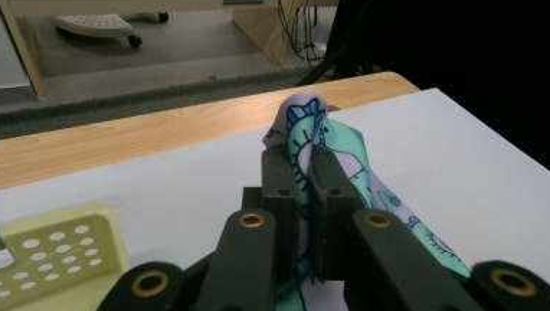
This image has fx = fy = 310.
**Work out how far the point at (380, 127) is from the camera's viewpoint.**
49.5cm.

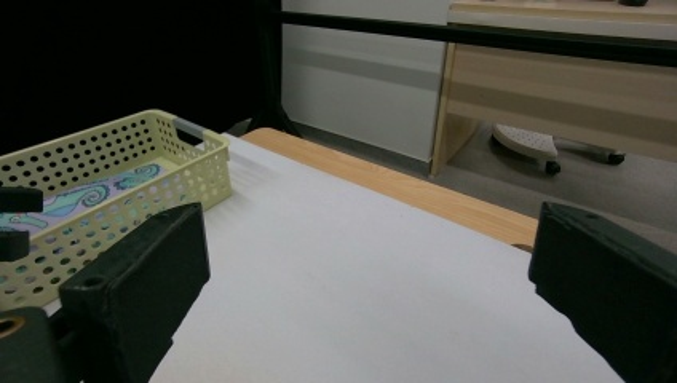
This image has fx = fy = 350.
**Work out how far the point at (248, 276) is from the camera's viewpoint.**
37.2cm.

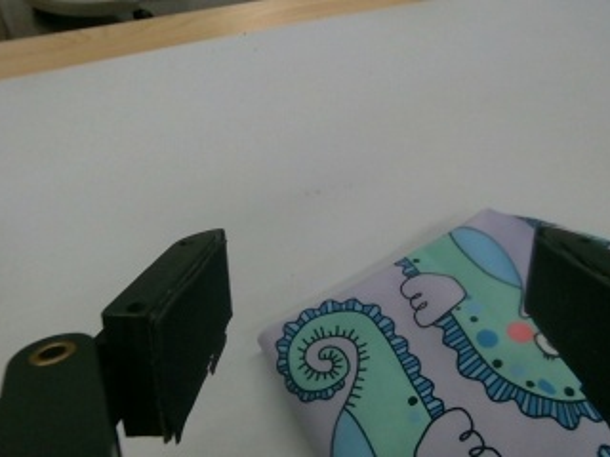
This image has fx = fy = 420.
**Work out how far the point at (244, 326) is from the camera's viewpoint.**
17.0cm.

